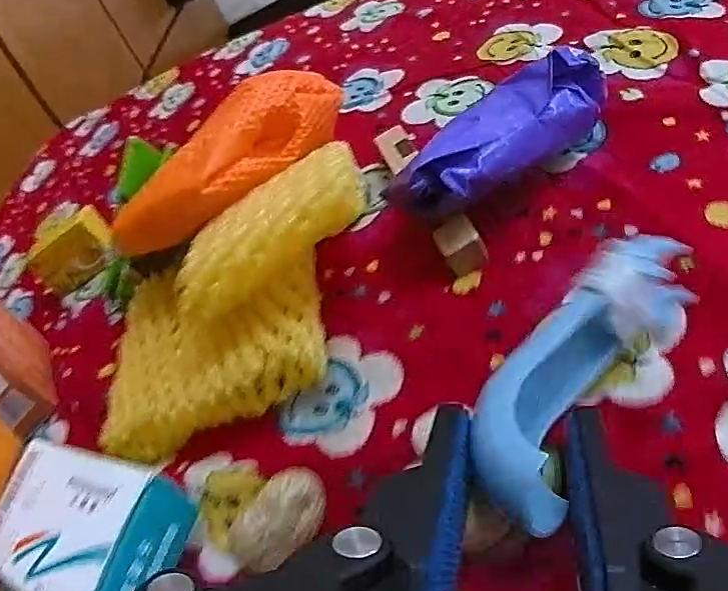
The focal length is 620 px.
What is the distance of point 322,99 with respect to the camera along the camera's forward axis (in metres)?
0.212

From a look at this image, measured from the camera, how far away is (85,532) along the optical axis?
0.468ft

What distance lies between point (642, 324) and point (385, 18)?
0.255 m

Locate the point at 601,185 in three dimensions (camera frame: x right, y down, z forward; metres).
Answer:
(0.069, -0.033, 0.171)

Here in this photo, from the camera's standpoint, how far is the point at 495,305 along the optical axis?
0.162 metres

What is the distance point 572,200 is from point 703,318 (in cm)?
5.9

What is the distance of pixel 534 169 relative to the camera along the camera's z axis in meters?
0.188

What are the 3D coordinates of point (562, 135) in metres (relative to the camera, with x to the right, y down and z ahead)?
(0.057, -0.047, 0.172)

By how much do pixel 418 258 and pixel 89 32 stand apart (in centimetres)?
112.4

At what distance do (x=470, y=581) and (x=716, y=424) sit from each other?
62mm

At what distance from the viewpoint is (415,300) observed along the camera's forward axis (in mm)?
177

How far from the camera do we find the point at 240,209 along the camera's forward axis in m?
0.177

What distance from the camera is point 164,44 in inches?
54.04

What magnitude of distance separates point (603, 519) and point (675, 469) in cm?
4.4

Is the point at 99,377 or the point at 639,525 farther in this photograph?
the point at 99,377

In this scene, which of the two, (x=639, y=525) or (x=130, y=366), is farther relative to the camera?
(x=130, y=366)

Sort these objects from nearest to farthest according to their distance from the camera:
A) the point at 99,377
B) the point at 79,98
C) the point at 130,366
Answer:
1. the point at 130,366
2. the point at 99,377
3. the point at 79,98

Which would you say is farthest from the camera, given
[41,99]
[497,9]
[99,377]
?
[41,99]

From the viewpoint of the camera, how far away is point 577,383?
0.125m

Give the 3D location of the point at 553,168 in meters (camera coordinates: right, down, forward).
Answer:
(0.058, -0.040, 0.184)

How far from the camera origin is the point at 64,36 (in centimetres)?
94.3

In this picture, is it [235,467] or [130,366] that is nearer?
[235,467]

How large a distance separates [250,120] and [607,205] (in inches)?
4.45
